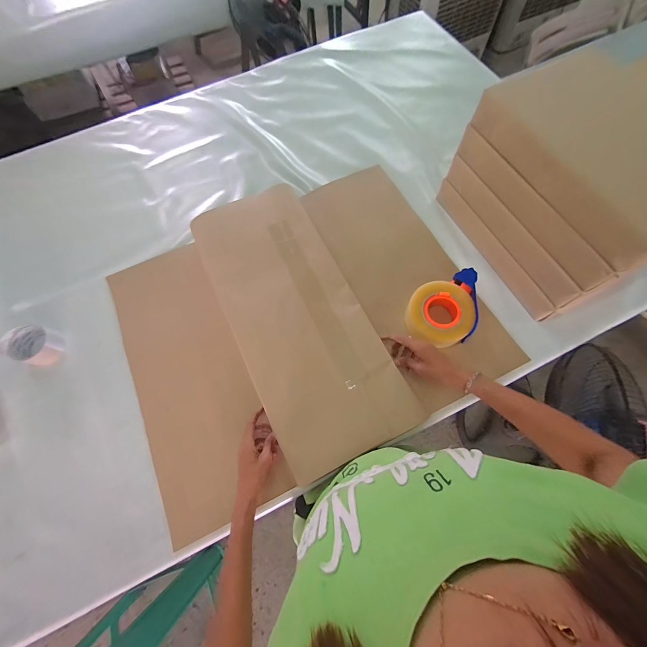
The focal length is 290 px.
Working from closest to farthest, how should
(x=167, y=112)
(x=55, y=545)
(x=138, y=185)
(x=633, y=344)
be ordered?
(x=55, y=545), (x=138, y=185), (x=167, y=112), (x=633, y=344)

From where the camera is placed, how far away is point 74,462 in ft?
1.809

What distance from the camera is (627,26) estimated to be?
1.017 meters

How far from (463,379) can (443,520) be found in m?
0.297

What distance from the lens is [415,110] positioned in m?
0.816

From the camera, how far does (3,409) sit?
59.4cm

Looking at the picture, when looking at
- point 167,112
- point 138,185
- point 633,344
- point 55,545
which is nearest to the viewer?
point 55,545

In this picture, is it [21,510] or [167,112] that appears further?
[167,112]

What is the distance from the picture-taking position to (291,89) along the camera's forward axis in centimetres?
90.9

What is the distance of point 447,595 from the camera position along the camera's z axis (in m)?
0.180

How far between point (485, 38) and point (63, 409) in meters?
2.207

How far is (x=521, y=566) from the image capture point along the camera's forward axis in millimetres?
182

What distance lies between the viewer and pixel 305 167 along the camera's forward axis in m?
0.785

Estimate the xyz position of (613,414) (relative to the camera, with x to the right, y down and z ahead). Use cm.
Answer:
(59.8, 18.7, 59.7)

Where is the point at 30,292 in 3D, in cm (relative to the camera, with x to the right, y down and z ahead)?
(-69.1, -7.4, 69.0)

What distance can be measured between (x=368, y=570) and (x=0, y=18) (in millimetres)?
2088

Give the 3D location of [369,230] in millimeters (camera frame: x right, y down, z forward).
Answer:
(101, -206, 640)

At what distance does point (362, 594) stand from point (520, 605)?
10.0 cm

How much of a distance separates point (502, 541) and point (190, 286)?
0.634m

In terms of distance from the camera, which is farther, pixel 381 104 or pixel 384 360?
pixel 381 104

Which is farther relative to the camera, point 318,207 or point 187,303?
point 318,207

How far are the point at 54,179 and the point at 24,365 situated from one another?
19.70 inches

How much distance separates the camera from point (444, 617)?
0.170 meters
